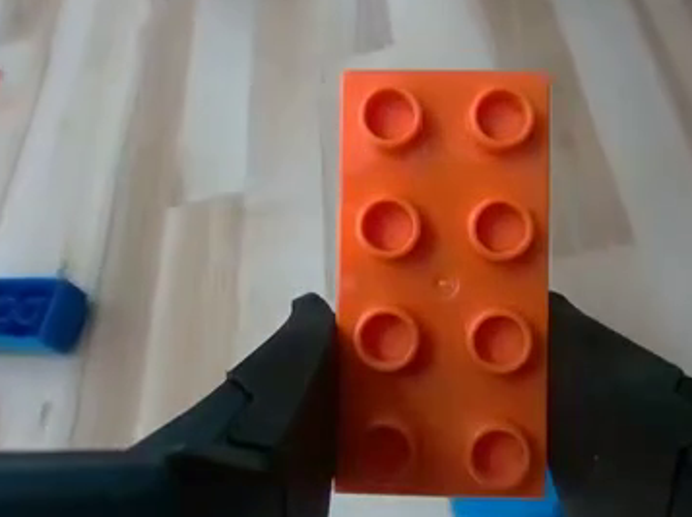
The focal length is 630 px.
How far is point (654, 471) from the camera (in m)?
0.063
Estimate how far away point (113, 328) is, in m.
0.303
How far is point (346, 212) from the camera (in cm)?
9.7
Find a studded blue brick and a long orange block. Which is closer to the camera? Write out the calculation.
Studded blue brick: at (14, 314), depth ~ 29.8 cm
Long orange block: at (440, 281), depth ~ 9.5 cm
Comparison: 9.5 < 29.8
Closer: long orange block
